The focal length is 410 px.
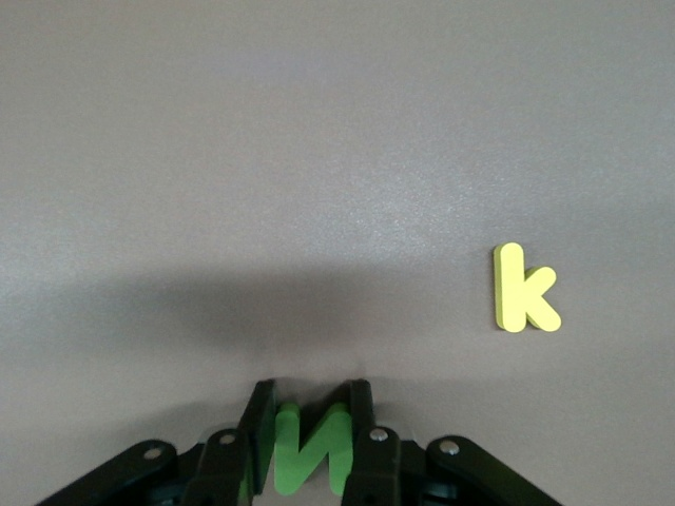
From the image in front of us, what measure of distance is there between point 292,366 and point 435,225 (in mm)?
77

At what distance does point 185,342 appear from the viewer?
0.156 meters

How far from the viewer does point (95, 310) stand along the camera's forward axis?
156 millimetres

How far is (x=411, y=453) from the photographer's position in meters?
0.116

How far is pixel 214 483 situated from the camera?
0.090m

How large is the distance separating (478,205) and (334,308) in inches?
2.69

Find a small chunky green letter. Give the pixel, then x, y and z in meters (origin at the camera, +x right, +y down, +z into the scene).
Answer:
[309, 450], at (-0.011, 0.069, 0.144)

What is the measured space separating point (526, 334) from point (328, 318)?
0.253ft

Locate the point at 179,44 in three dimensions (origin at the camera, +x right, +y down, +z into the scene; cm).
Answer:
(-6.2, -8.2, 15.7)

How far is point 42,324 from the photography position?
156mm

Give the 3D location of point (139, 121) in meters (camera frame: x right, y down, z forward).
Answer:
(-0.077, -0.052, 0.157)

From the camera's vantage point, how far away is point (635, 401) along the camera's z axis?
0.158 m

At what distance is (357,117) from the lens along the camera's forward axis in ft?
0.518

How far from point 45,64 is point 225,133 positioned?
0.244 feet

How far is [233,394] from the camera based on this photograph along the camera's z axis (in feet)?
0.513
